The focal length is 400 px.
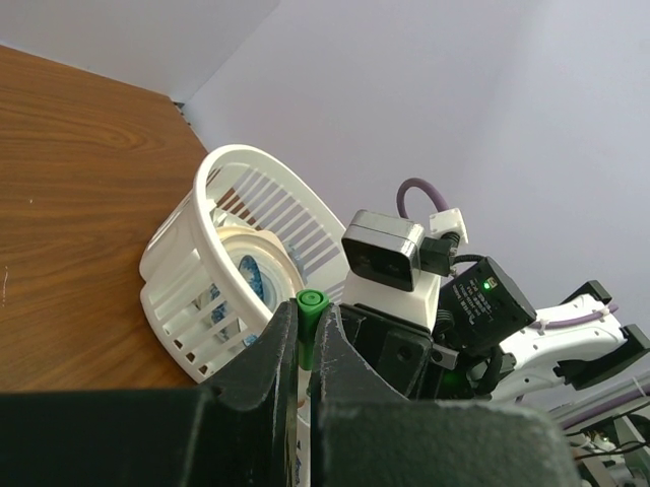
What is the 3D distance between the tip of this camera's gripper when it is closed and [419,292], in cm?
10.3

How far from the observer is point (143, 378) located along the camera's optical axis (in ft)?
1.40

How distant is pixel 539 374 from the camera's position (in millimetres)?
491

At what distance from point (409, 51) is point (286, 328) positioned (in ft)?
2.61

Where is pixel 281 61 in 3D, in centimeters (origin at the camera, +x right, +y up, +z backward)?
(-10.9, 40.8, -86.5)

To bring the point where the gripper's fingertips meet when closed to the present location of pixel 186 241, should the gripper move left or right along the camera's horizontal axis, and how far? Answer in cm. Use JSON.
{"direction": "left", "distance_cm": 15.0}

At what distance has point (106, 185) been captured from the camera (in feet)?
1.83

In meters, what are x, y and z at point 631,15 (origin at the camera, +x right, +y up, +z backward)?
(0.498, 0.384, -0.653)

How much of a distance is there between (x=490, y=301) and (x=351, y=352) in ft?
0.69

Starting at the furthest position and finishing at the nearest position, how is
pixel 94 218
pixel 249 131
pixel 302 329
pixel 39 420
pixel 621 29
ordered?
pixel 249 131 → pixel 621 29 → pixel 94 218 → pixel 302 329 → pixel 39 420

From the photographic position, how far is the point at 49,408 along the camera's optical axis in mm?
32

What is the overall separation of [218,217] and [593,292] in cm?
56.6

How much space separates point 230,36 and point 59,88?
0.38m

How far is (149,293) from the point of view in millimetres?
459

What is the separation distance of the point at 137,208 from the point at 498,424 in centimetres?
63.0

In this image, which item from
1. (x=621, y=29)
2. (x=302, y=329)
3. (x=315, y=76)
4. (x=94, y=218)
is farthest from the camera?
(x=315, y=76)

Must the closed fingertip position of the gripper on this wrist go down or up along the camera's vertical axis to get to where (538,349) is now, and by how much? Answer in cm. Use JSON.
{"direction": "down", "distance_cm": 7.7}

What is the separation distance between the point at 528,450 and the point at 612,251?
84.3 centimetres

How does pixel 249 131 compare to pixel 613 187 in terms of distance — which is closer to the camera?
pixel 613 187

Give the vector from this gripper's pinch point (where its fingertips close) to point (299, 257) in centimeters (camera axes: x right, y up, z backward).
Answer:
(-5.1, 0.5, -57.8)

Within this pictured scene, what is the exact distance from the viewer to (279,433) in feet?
0.25

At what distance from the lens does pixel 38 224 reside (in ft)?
1.43

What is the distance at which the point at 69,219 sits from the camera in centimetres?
47.2

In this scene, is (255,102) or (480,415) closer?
(480,415)

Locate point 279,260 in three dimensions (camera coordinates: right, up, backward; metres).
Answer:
(-0.089, -0.023, -0.681)

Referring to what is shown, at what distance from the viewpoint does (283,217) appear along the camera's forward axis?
78.0cm
